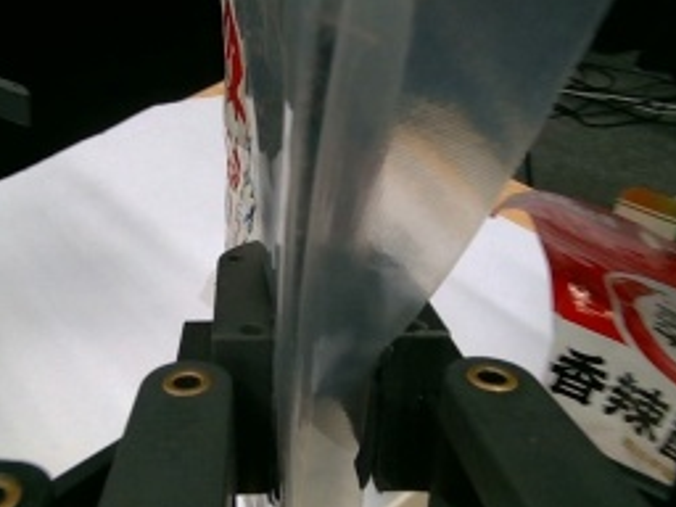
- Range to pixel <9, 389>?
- 15.9 in
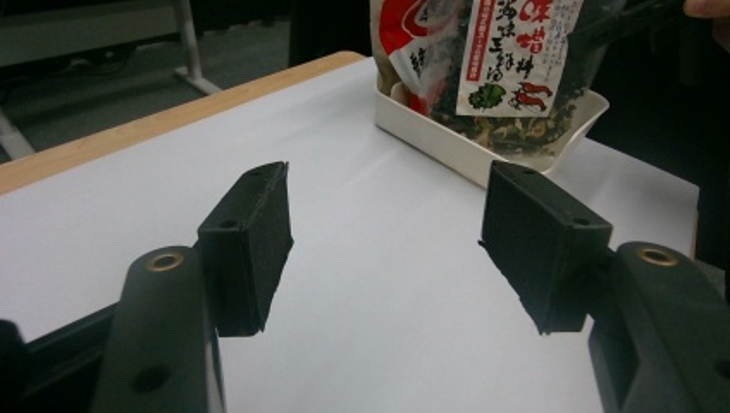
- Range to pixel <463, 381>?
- 9.9 in
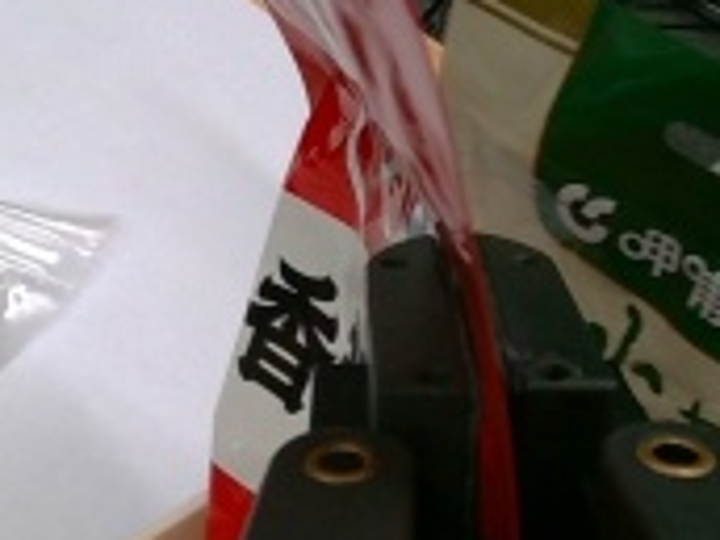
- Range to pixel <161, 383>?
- 11.4 in
